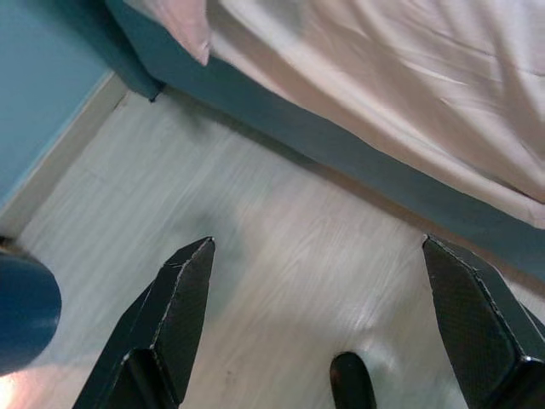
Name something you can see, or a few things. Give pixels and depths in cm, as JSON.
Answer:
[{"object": "pale wood floor", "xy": [255, 263], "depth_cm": 67.8}]

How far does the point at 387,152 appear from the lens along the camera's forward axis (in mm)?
402

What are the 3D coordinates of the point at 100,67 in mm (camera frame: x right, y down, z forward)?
(-393, -300, 746)

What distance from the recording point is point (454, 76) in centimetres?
27.7

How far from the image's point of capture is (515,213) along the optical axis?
0.360 metres

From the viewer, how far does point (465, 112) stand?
296mm

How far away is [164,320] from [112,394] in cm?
1.6

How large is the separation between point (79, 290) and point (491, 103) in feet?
2.516

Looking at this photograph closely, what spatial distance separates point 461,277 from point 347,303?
587 millimetres

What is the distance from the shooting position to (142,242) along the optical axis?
71.2 cm

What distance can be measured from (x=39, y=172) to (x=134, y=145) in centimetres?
20.1

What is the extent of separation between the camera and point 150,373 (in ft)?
0.228

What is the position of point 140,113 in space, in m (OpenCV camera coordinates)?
(-0.327, -0.213, 0.805)

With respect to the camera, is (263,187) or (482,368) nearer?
(482,368)

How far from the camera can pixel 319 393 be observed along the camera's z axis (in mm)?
612

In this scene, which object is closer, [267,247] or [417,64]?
[417,64]

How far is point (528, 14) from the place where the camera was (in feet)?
0.757
